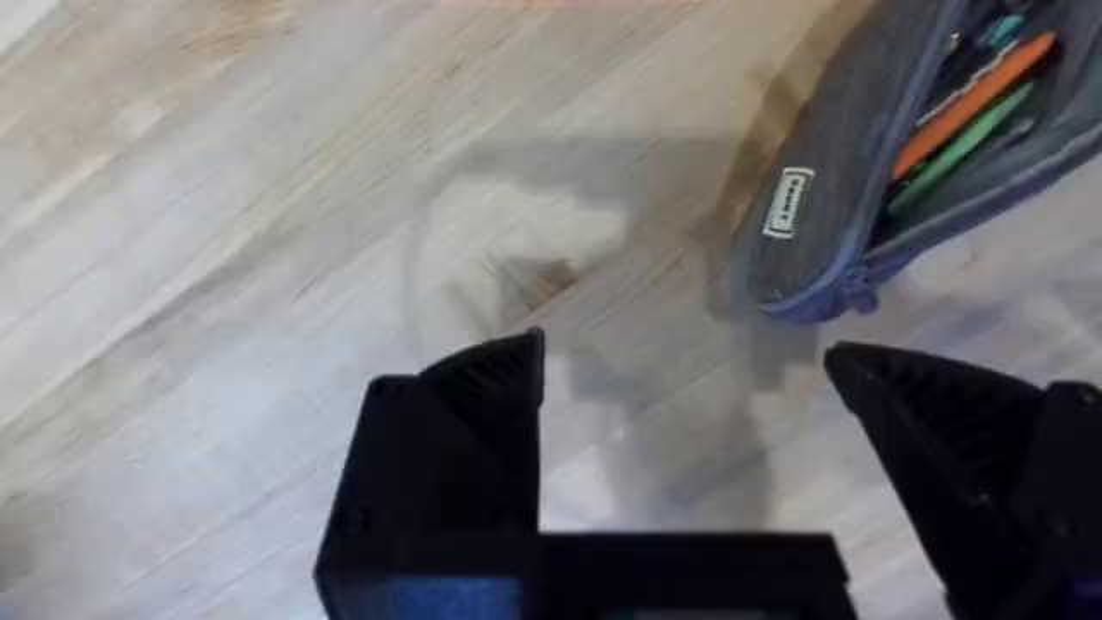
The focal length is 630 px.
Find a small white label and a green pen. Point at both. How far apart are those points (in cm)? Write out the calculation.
Small white label: at (791, 200), depth ≈ 33.3 cm
Green pen: at (968, 145), depth ≈ 33.5 cm
Difference across the image ≈ 10.1 cm
Depth difference = 33.5 - 33.3 = 0.2 cm
Straight-line distance = √(difference across the image² + depth difference²) = √(10.1² + 0.2²) = 10.1 cm
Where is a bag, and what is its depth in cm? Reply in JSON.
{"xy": [844, 164], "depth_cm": 31.0}
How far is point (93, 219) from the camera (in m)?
0.40
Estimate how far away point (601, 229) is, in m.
0.38
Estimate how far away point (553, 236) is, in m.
0.38
